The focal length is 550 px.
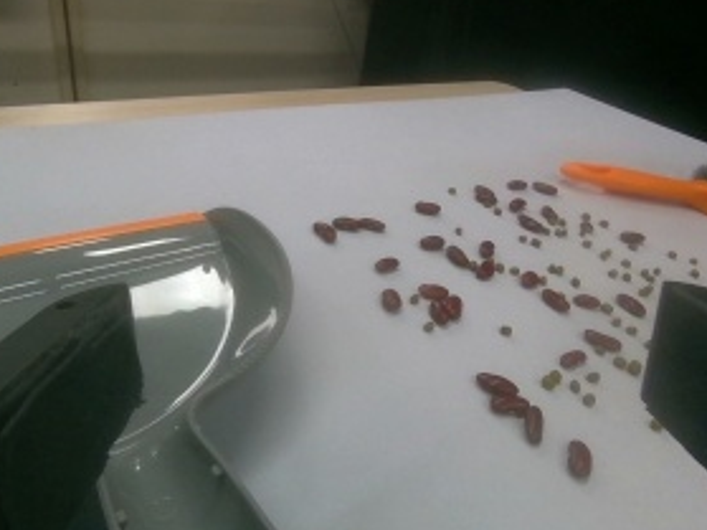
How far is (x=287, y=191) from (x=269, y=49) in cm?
143.1

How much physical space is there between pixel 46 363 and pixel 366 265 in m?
0.220

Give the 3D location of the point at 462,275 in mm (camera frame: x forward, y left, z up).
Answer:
(287, -56, -5)

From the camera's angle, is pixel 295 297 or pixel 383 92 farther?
pixel 383 92

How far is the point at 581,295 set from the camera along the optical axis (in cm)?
28.3

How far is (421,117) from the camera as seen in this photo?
1.636ft

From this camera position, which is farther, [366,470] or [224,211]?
[224,211]

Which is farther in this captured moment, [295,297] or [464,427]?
[295,297]

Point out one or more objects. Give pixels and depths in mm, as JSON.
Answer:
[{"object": "scattered beans", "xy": [556, 300], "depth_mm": 275}]

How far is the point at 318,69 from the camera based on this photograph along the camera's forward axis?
1.755 meters

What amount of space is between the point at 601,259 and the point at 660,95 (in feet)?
2.543

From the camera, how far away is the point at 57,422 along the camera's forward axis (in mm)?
66

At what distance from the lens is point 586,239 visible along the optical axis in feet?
1.138

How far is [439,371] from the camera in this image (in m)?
0.224

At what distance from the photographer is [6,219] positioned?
0.860 feet

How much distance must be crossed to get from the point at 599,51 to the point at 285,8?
91.3cm

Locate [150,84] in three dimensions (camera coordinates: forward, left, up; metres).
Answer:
(1.478, 0.552, 0.489)

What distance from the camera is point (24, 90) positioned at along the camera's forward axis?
128.4 cm
